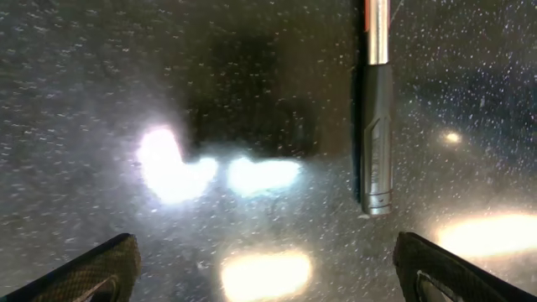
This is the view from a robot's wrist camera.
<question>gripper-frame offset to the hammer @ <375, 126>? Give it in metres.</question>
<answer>Go 0.051 metres right, 0.023 metres up and 0.050 metres forward.</answer>
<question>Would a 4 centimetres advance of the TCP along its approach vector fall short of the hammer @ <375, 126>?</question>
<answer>yes</answer>
